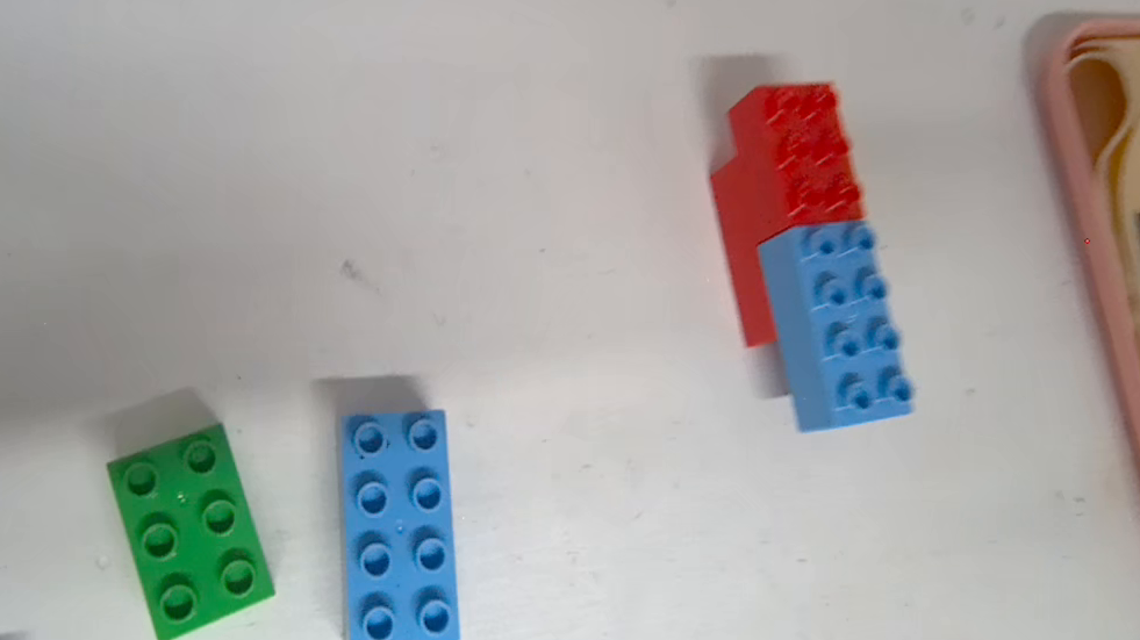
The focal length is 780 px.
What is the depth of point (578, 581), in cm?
25.8
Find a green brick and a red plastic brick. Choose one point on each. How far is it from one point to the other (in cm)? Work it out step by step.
Green brick: at (178, 488), depth ≈ 21.6 cm
Red plastic brick: at (782, 184), depth ≈ 26.4 cm
Gap across the image ≈ 20.5 cm
Depth gap = 26.4 - 21.6 = 4.8 cm
Distance = √(gap across the image² + depth gap²) = √(20.5² + 4.8²) = 21.1 cm
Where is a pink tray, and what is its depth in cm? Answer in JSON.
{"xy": [1076, 164], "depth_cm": 34.0}
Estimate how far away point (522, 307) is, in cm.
27.3
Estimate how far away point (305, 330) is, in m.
0.252
